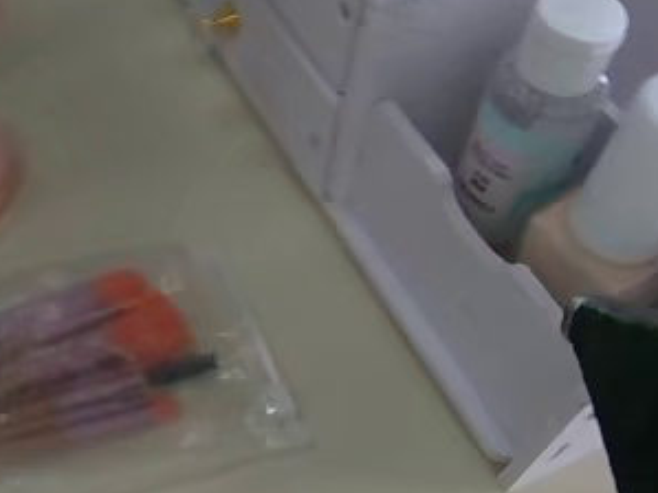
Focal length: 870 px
Q: Which of the two, the point at x=399, y=421 or the point at x=654, y=282, is further from the camera?
A: point at x=399, y=421
Q: Where along the depth axis is the point at x=315, y=487, counting from the camera (cm)? Digits only.
A: 27
Q: What's the camera depth reading for the point at x=414, y=82 (cm)? Digits only.
A: 28
Q: From where this photo was taken, how far away is the point at x=295, y=436 (cm)? Digits only.
A: 28
Q: What's the depth to the point at x=505, y=280 (cm)? Digits only.
A: 25
Q: What distance separates the point at x=199, y=445 from the camera (cm)? Digits only.
A: 27
